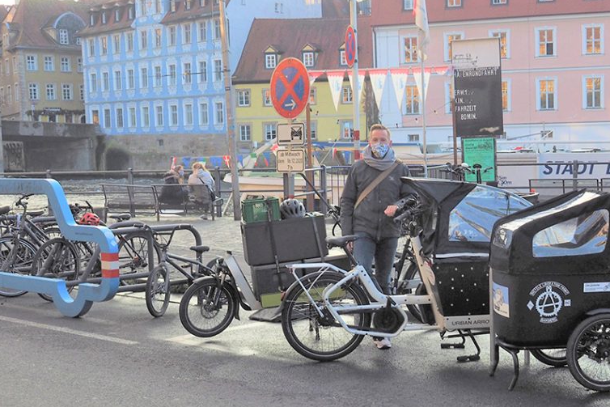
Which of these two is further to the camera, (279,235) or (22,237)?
(22,237)

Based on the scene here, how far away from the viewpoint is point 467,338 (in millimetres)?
8899

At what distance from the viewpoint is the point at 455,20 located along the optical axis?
206 feet

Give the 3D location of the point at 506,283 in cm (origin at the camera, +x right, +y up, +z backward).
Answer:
(135, -54, -659)

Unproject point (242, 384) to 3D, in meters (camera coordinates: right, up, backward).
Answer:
(-0.45, -1.30, -7.15)

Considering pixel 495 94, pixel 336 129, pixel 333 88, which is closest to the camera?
pixel 495 94

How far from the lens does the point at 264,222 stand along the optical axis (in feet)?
30.1

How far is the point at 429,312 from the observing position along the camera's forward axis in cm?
767

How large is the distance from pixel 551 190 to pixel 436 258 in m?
19.6

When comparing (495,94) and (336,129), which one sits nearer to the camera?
(495,94)

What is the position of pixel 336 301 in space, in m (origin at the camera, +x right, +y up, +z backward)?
(0.25, -0.77, -7.77)

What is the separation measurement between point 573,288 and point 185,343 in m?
3.70

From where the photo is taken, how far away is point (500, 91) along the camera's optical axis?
53.5 feet

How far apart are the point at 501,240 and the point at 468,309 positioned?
91 centimetres

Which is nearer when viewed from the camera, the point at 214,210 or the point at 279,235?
the point at 279,235

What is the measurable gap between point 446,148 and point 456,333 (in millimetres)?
34887

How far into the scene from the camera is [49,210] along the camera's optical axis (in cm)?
1288

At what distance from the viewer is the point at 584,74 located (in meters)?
60.9

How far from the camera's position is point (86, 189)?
2624 cm

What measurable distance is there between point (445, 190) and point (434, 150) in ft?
115

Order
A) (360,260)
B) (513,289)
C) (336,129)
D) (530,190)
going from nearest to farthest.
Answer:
(513,289), (360,260), (530,190), (336,129)

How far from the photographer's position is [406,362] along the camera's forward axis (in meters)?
7.77

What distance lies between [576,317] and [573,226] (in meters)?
0.61
